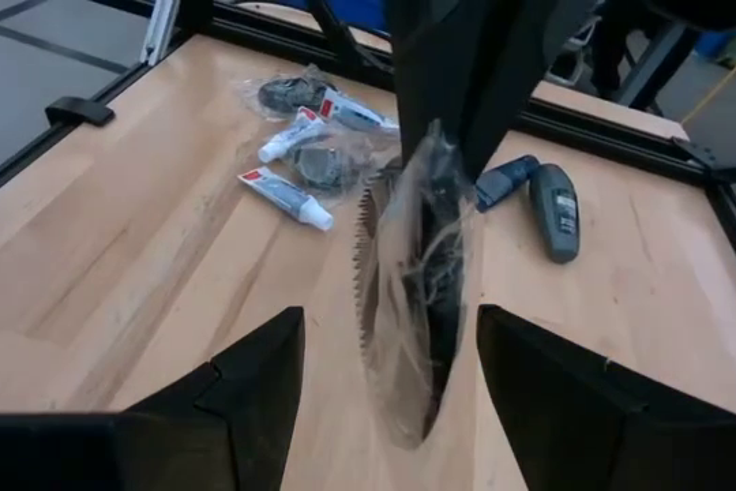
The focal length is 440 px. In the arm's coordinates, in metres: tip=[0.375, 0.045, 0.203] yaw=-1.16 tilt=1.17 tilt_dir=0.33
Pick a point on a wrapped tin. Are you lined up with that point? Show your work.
Wrapped tin: at (412, 295)
Spot straight below the gripper: (390, 322)
Gap right in the image: about 0.001 m
Gap up in the image: about -0.004 m
Image right, in the arm's axes = (cos(yaw), sin(yaw)) = (cos(-1.16), sin(-1.16)) = (0.399, -0.917)
Image up, in the arm's axes = (-sin(yaw), cos(yaw)) = (0.917, 0.399)
Move = gap right * image right + gap up * image up = 0.001 * (0.399, -0.917) + (-0.004) * (0.917, 0.399) = (-0.003, -0.003) m
Goal = tip + move = (0.375, 0.045) + (-0.003, -0.003) = (0.372, 0.042) m
Distance to move = sqrt((-0.003)^2 + (-0.003)^2) = 0.004 m
Lined up (within 0.02 m)? 0.004 < 0.02, so yes
